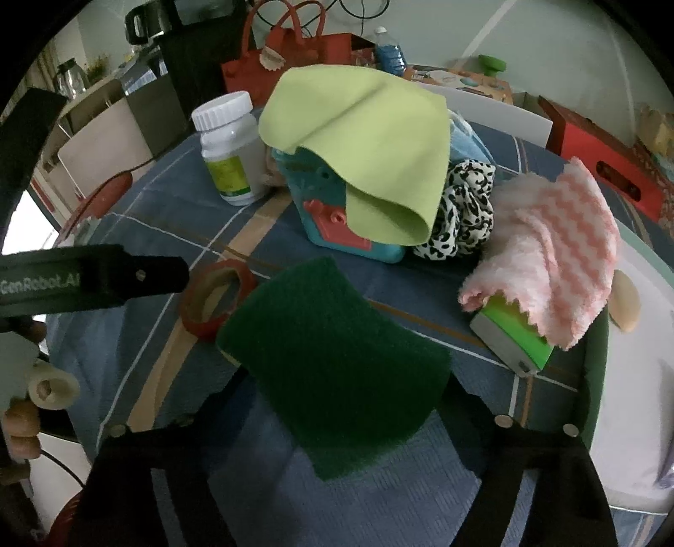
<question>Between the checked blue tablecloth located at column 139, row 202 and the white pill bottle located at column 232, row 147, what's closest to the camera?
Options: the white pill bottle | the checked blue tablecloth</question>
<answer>the white pill bottle</answer>
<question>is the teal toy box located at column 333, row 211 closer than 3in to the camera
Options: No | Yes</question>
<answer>No</answer>
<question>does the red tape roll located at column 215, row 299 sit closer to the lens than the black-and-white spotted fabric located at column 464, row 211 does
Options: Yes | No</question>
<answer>No</answer>
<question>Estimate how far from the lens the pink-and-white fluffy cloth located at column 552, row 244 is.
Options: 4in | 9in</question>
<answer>4in</answer>
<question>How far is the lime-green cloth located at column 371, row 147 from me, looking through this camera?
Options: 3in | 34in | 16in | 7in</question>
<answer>3in</answer>
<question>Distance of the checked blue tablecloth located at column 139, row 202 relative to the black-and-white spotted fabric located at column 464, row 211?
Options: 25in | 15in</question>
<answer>15in</answer>
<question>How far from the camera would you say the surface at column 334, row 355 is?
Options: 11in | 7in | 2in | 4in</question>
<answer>4in</answer>
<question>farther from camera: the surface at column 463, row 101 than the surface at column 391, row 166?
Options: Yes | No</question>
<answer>Yes</answer>
